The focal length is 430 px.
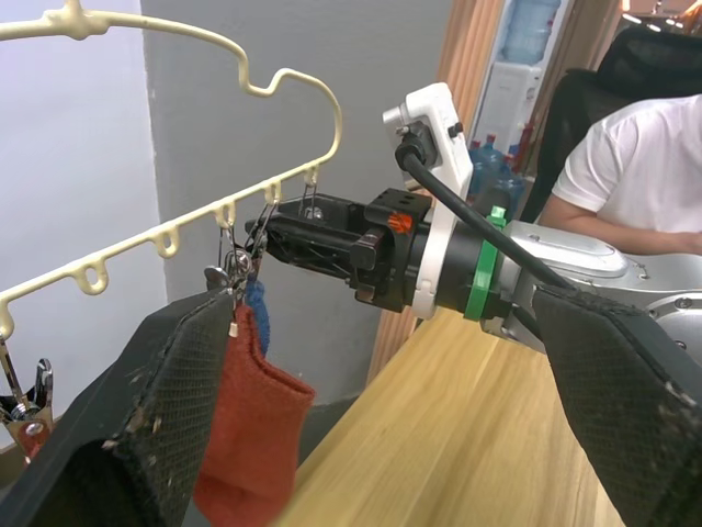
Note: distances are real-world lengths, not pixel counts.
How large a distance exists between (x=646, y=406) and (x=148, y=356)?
0.078 meters

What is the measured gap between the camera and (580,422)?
84mm

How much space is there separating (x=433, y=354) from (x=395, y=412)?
4.27 inches

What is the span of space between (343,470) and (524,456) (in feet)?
0.583

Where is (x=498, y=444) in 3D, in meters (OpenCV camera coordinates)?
(0.152, 0.181, 0.419)

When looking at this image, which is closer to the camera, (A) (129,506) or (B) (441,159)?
(A) (129,506)

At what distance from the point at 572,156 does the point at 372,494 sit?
0.814 m

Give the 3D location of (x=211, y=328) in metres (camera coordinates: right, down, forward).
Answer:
(-0.027, 0.014, 0.087)

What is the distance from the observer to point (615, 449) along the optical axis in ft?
0.236

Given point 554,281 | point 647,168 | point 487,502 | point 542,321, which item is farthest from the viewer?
point 647,168

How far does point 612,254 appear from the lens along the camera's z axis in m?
0.211

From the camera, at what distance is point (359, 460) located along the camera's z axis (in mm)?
390

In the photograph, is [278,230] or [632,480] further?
[278,230]

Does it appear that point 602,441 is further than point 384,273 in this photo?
No

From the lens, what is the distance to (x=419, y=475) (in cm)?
38.2

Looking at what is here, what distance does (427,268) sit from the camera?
0.214 m

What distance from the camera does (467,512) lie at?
0.355 m

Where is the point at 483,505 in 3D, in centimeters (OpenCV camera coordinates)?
(11.9, 21.0, 36.2)

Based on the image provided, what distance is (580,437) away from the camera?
0.084 meters

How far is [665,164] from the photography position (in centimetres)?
82.9

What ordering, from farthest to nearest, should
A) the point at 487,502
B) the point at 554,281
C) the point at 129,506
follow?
the point at 487,502 → the point at 554,281 → the point at 129,506

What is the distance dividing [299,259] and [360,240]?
41 millimetres
